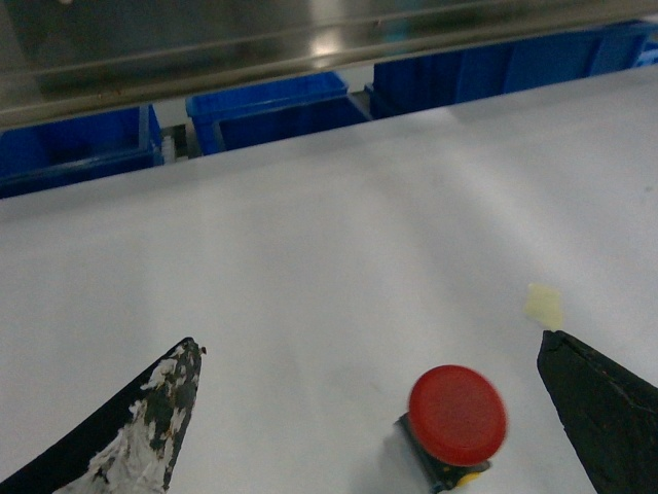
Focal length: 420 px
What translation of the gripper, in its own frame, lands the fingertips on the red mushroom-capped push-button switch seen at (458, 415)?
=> Right 37 mm / down 63 mm / forward 32 mm
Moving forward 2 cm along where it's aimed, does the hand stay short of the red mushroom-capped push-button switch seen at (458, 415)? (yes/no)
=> Yes
